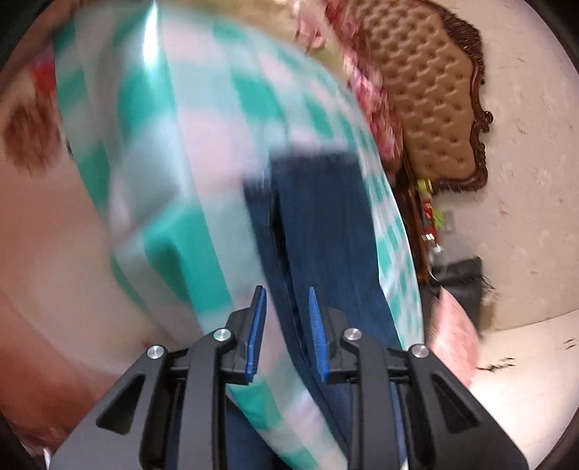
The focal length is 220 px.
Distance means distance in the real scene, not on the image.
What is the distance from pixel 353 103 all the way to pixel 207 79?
45.5cm

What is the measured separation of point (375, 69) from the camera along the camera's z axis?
908 millimetres

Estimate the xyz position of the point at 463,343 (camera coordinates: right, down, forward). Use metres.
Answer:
(0.895, 0.538, 0.781)

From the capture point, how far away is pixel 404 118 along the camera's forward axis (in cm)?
115.2

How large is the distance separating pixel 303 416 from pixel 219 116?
0.810 ft

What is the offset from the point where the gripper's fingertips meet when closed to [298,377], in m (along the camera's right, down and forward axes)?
(0.008, 0.077, 0.024)

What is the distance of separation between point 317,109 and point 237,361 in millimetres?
297

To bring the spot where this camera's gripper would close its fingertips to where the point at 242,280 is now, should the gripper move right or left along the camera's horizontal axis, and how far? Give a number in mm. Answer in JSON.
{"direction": "left", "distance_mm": 27}

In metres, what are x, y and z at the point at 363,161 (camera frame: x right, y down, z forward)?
(0.144, -0.147, 0.392)

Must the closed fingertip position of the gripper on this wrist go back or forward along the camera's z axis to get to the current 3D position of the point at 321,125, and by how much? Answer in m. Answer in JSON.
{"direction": "forward", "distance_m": 0.128}

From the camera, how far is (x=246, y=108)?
15.3 centimetres

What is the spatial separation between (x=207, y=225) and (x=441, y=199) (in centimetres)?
161.1

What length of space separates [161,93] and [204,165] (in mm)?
56

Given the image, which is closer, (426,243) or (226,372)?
(226,372)

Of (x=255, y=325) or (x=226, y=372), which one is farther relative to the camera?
(x=255, y=325)

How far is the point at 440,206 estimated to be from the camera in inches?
50.51

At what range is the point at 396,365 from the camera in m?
0.061

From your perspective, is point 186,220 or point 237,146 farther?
point 237,146

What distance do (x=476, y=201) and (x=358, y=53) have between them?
1.212 m

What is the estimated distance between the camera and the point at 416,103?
3.509 feet

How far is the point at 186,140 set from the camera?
109 mm

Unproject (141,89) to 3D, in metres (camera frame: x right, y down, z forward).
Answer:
(-0.088, -0.090, 0.089)

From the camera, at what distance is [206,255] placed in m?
0.111

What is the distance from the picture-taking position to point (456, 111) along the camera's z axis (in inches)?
36.61

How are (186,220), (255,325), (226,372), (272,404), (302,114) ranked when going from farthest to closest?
(302,114) → (272,404) → (186,220) → (255,325) → (226,372)

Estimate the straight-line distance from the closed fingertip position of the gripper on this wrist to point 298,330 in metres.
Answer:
0.043

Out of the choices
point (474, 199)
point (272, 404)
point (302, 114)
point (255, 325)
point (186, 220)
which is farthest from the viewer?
point (474, 199)
